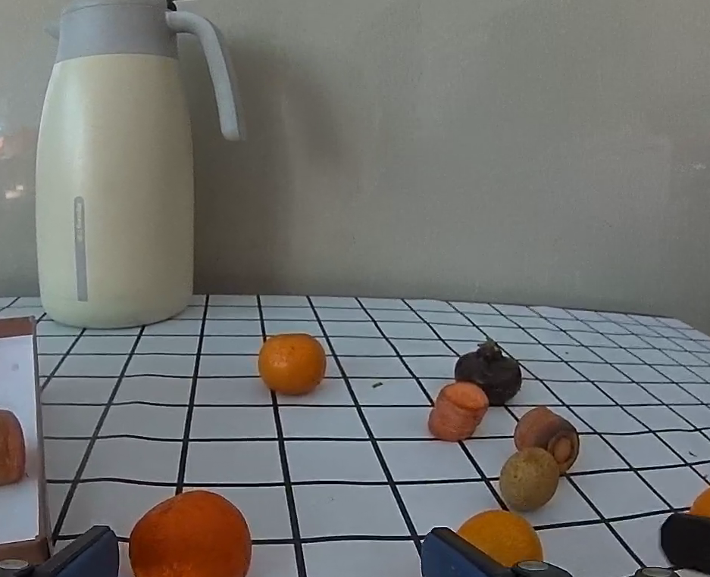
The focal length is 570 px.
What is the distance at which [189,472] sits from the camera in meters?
0.237

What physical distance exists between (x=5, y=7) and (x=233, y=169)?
0.310 meters

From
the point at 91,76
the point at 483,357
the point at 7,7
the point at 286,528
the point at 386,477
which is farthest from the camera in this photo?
the point at 7,7

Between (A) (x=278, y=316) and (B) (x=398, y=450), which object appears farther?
(A) (x=278, y=316)

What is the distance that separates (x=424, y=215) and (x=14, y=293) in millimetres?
440

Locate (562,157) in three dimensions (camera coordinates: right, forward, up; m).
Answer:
(0.239, 0.611, 0.156)

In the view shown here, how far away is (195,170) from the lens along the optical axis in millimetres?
535

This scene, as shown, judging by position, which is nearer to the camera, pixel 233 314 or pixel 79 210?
pixel 79 210

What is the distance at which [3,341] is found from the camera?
279 mm

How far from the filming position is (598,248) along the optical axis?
2.111ft

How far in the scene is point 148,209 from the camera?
41.0 centimetres

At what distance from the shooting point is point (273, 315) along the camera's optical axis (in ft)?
1.564

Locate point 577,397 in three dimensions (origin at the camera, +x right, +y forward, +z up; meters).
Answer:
(0.156, 0.367, -0.069)

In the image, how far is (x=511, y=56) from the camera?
57.4 centimetres

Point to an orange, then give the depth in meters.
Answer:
(189, 549), 0.147 meters

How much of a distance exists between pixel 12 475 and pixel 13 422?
23 mm

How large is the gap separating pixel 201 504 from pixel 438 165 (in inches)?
19.18

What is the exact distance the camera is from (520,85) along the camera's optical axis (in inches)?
22.97
